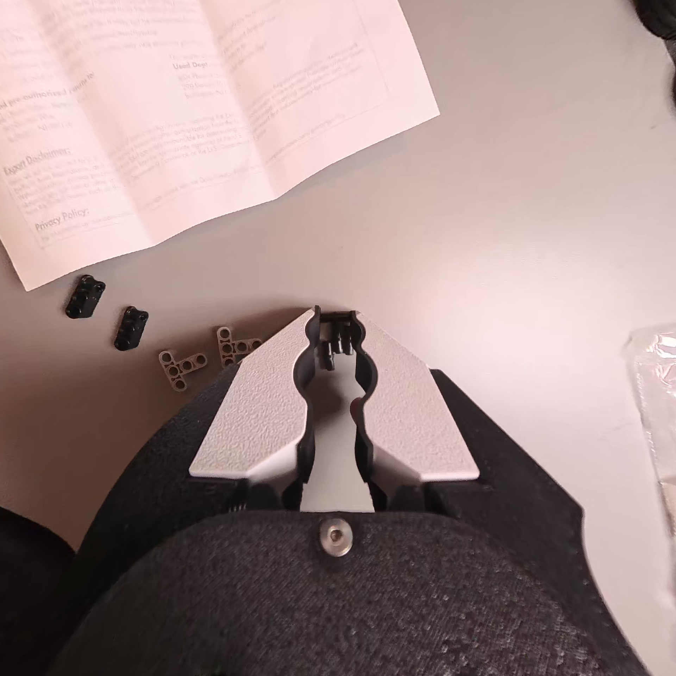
From the camera, the point at 39,446 is more distant than the point at 540,55 by 23 millimetres.
From the camera, the point at 494,325 is more distant than the point at 550,649 by 120 millimetres.
From the camera, the point at 667,405 is more distant than the point at 476,47 by 22 millimetres.
Seen from the camera, the point at 214,92 lies at a depth of 140 millimetres.
The Euclidean distance from the point at 540,55 to the point at 476,47 measures 32 millimetres.
